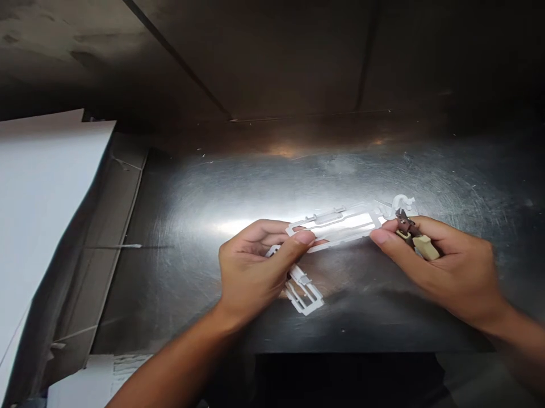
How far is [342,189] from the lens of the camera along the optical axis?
11.68 inches

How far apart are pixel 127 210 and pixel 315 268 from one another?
1.206 ft

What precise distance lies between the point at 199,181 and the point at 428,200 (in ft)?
1.376

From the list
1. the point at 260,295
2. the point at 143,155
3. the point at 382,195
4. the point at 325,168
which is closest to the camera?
the point at 260,295

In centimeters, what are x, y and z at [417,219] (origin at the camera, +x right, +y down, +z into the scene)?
(13.0, 1.9, 13.7)

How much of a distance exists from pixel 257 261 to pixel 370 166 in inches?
10.74

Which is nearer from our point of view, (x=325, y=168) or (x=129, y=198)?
(x=325, y=168)

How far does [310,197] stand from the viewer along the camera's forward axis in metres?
0.311

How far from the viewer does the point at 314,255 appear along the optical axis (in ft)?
0.924

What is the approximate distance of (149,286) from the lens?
0.359 metres

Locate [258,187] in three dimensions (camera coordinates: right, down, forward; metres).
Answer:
(-0.022, -0.039, 0.346)

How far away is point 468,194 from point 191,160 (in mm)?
518

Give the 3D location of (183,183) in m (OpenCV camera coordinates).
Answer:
(-0.163, -0.052, 0.401)

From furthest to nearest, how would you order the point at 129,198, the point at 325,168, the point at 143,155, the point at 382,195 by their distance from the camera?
the point at 143,155
the point at 129,198
the point at 325,168
the point at 382,195

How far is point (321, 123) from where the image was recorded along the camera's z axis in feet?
1.129

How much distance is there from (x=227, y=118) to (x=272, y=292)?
42.8cm

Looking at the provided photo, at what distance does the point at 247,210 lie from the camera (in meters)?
0.340

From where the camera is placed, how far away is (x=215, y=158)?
39.8cm

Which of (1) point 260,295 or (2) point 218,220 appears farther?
(2) point 218,220

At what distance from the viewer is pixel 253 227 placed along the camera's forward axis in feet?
0.617

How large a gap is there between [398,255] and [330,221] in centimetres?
7.2

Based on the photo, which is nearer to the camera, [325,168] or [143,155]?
[325,168]

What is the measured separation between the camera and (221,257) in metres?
0.191
